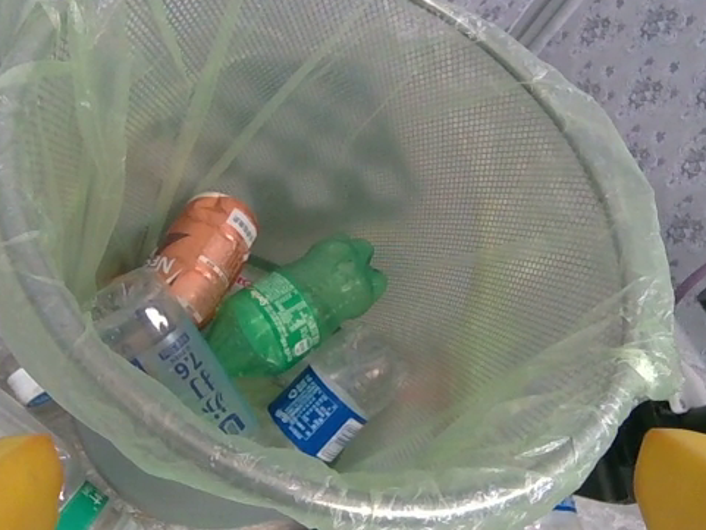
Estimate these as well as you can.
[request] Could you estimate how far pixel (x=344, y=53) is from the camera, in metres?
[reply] Roughly 0.33m
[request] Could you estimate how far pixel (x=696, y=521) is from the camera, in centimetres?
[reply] Roughly 8cm
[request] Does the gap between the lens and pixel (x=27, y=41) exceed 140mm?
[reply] Yes
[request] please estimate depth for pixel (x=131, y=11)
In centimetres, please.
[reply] Roughly 23cm
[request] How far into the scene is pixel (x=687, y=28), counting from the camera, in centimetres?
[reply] Roughly 69cm
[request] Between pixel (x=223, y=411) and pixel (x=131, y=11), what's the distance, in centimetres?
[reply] Roughly 19cm
